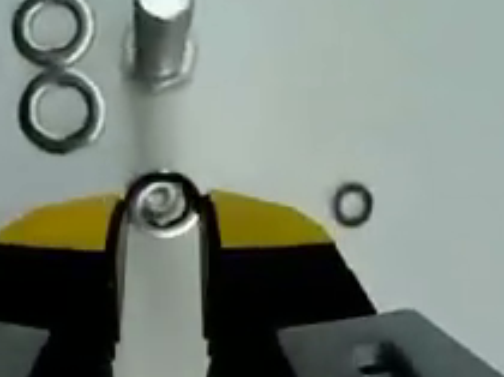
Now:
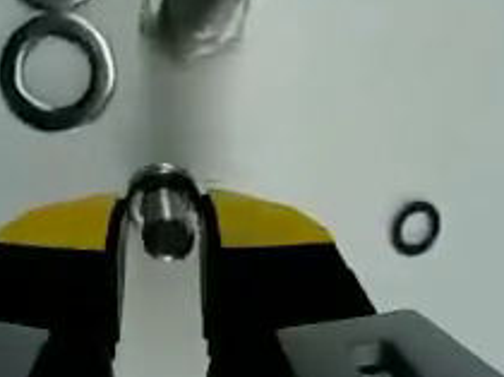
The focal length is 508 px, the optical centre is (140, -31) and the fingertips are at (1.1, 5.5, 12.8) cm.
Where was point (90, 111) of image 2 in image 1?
[90, 136]
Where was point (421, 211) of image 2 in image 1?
[355, 191]
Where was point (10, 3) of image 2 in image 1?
[23, 65]
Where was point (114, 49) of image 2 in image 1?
[103, 90]
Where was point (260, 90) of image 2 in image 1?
[214, 106]
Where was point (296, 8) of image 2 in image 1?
[235, 45]
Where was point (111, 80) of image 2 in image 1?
[103, 112]
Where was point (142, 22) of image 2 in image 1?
[123, 69]
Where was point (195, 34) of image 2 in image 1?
[160, 71]
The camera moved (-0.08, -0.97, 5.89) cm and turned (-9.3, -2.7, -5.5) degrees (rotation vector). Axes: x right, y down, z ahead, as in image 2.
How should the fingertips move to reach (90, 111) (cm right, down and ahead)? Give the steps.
Match in image 1: (90, 136)
Lens distortion: small
With the camera's turn undone = (90, 136) rotated by (9.3, 2.7, 5.5) degrees = (104, 44)
Shift in y = 44 - 111 = -67 px
Pixels from centre = 44 - (-31) = 75 px
Depth = (focal length * move down - pixels from centre * move ahead) / shift = (508 * (-0.97) - 75 * 5.89) / (-67) = (-492.76 - 441.75) / (-67) = -934.51 / (-67) = 13.9 cm
Right of the camera = (x - centre x) * depth / focal length = (90 - 140) * 13.9 / 508 = -1.4 cm
Down from the camera = (y - centre y) * depth / focal length = (111 - (-31)) * 13.9 / 508 = 3.9 cm
From the fingertips = (right, down, depth) - fingertips = (-1.4, 3.9, 13.9) - (1.1, 5.5, 12.8) = (-2.5, -1.6, 1.1) cm
Would the fingertips close on that exact spot? maybe
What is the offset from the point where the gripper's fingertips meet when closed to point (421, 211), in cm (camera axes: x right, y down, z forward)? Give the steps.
Match in image 1: (355, 191)
Lens distortion: too large to triangulate
Estimated depth: about 13.6 cm
Right of the camera: about 9.3 cm
Down from the camera: about 8.0 cm
From the fingertips = (right, down, depth) - fingertips = (9.3, 8.0, 13.6) - (1.1, 5.5, 12.8) = (8.2, 2.5, 0.8) cm
Would the fingertips close on that exact spot? no
